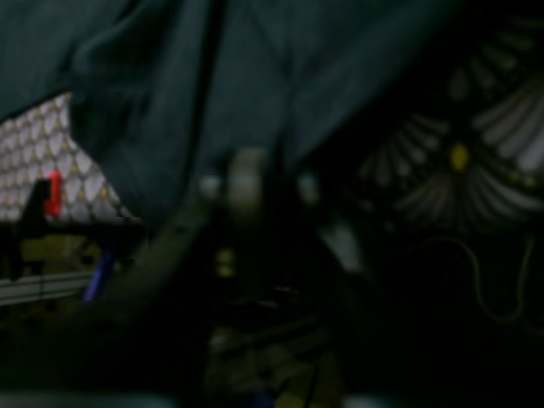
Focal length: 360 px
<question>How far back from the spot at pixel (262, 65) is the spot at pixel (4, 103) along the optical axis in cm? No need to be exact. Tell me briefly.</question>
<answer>About 27 centimetres further away.</answer>
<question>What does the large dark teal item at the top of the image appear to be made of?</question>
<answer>Woven fabric</answer>
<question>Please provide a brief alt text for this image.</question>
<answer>A dark, blurry close-up shows draped fabric and patterned surfaces above a cluttered, shadowy area.</answer>
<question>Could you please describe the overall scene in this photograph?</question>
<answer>The photograph is dimly lit and partly out of focus, with dark blue-green material hanging in folds across the upper portion. A pale scale-like pattern is visible at the left, and a dark surface with a fan-shaped motif appears at the right. The lower portion is mostly in shadow, with blurred dark shapes and small touches of red and blue towards the left.</answer>
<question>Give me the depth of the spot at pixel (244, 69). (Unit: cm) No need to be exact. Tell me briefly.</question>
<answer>Roughly 13 centimetres from the viewpoint.</answer>
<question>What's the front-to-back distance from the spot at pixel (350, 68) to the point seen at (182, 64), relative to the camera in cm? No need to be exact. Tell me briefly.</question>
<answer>Just about 4 centimetres.</answer>
